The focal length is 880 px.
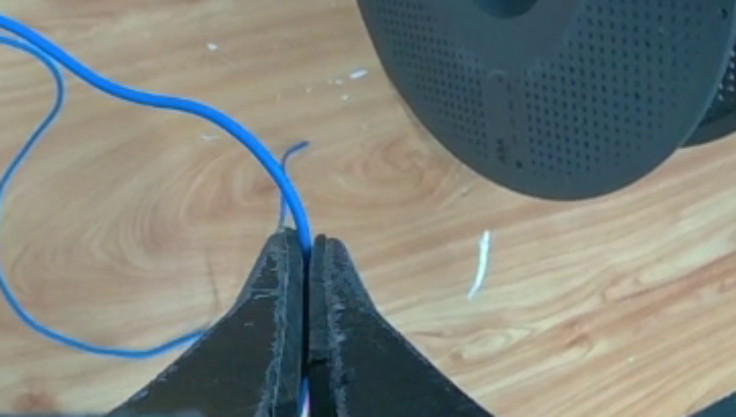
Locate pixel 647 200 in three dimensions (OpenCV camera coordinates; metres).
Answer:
(0.148, -0.005, 0.477)

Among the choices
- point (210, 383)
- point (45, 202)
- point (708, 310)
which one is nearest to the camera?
point (210, 383)

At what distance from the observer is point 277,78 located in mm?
384

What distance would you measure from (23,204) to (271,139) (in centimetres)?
10.7

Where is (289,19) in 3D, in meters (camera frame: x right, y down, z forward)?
(-0.035, -0.085, 0.391)

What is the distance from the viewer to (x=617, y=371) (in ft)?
1.487

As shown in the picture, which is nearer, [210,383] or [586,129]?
[210,383]

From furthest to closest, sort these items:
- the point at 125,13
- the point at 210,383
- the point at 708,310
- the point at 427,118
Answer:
the point at 708,310, the point at 427,118, the point at 125,13, the point at 210,383

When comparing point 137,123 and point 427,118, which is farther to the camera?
point 427,118

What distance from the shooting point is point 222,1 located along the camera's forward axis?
37.6 centimetres

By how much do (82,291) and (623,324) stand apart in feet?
0.886

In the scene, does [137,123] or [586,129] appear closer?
[586,129]

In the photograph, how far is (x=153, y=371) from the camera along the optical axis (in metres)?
0.346

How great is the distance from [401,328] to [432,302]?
0.78 inches

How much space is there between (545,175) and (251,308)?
0.245 meters

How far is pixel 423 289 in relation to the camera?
16.01 inches

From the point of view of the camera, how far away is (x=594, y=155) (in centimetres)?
31.6

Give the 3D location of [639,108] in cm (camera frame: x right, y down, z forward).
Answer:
(8.9, -3.3, 29.4)

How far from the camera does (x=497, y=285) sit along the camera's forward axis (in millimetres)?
425

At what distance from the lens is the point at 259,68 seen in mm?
381

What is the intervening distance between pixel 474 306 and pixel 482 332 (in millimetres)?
13

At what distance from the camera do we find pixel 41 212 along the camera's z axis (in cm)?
33.2

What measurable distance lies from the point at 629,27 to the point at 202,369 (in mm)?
233
